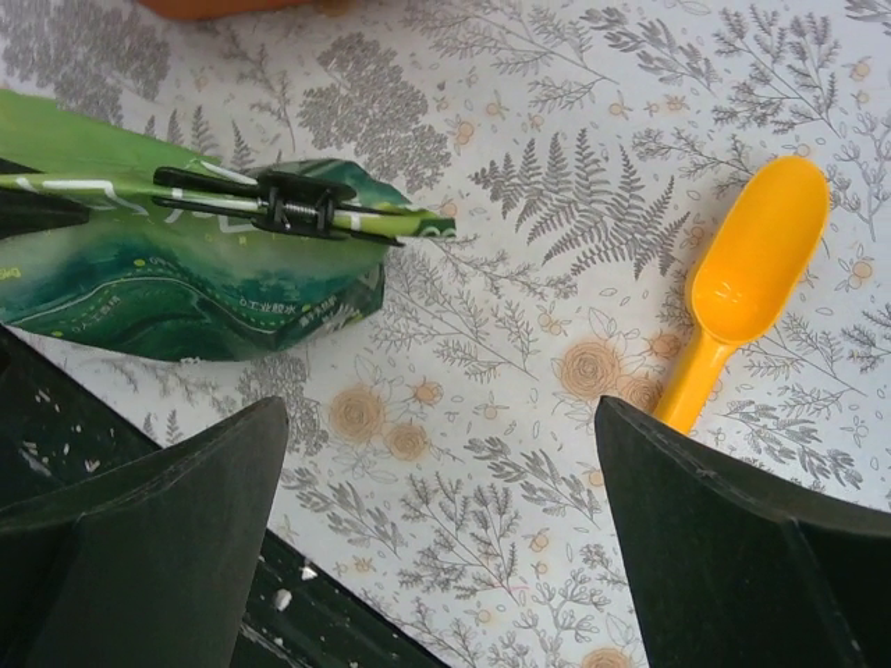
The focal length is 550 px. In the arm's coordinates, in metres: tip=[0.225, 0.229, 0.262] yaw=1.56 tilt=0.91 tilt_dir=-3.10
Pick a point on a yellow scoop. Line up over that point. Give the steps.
Yellow scoop: pixel (745, 285)
Going straight down, the gripper lands at: (469, 380)
Error right in the image ≈ 0.177 m
Error up in the image ≈ 0.063 m
Image right, in the arm's axes = (cos(yaw), sin(yaw)) = (cos(1.56), sin(1.56)) = (0.011, 1.000)
Image up, in the arm's axes = (-sin(yaw), cos(yaw)) = (-1.000, 0.011)
Move = error right × image right + error up × image up = 0.177 × (0.011, 1.000) + 0.063 × (-1.000, 0.011) = (-0.061, 0.178) m
Goal = tip + move = (0.225, 0.229) + (-0.061, 0.178) = (0.164, 0.407) m
Distance to move = √((-0.061)² + 0.178²) = 0.188 m
Lined up before the move (within 0.02 m)? 0.188 ≥ 0.02, so no
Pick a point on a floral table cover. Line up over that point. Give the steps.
Floral table cover: pixel (557, 209)
Going straight down, the gripper lands at: (469, 380)
Error right in the image ≈ 0.064 m
Error up in the image ≈ 0.124 m
Image right, in the arm's axes = (cos(yaw), sin(yaw)) = (cos(1.56), sin(1.56)) = (0.011, 1.000)
Image up, in the arm's axes = (-sin(yaw), cos(yaw)) = (-1.000, 0.011)
Move = error right × image right + error up × image up = 0.064 × (0.011, 1.000) + 0.124 × (-1.000, 0.011) = (-0.123, 0.065) m
Goal = tip + move = (0.225, 0.229) + (-0.123, 0.065) = (0.102, 0.294) m
Distance to move = √((-0.123)² + 0.065²) = 0.139 m
Lined up before the move (within 0.02 m)? 0.139 ≥ 0.02, so no
